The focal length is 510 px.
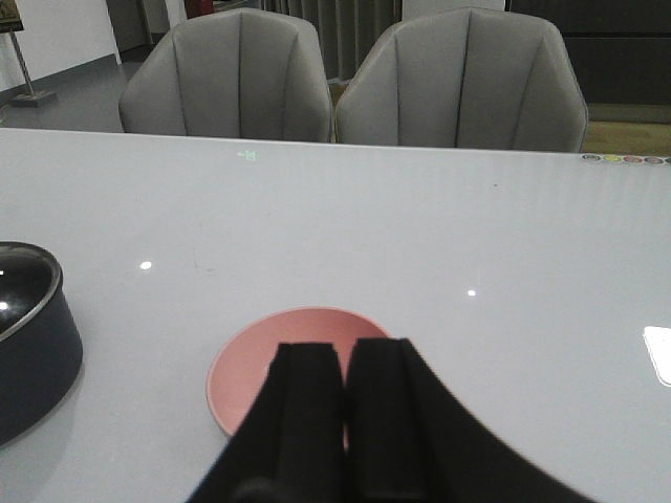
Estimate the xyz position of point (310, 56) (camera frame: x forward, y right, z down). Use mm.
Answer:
(1089, -46, -385)

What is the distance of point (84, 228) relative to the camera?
26.19 inches

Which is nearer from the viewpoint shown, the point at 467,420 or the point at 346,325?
the point at 467,420

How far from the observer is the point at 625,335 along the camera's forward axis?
456 mm

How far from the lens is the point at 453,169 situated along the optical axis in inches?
30.42

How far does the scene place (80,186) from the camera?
2.570 feet

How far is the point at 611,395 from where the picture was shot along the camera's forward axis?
15.74 inches

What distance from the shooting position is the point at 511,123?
40.69 inches

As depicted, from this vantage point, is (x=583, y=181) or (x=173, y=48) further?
(x=173, y=48)

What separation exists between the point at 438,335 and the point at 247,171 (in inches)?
17.69

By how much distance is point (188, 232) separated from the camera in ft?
2.124

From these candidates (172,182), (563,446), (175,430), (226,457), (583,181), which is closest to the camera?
(226,457)

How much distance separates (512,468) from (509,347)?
0.404 m

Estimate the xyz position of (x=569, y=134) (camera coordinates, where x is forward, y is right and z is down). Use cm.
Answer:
(92.5, 42.2, -18.6)

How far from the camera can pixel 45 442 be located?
1.260 feet

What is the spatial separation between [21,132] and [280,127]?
1.681ft

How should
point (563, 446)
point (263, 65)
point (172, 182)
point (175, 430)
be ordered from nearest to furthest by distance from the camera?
point (563, 446) → point (175, 430) → point (172, 182) → point (263, 65)

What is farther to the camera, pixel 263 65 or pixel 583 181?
pixel 263 65

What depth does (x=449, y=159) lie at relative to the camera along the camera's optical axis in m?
0.804

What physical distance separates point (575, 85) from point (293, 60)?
0.556 metres

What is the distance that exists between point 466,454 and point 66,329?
403 mm

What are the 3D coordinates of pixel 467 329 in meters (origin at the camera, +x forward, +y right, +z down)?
(0.469, 0.122, 0.082)

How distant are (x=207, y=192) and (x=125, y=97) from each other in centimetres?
53.4
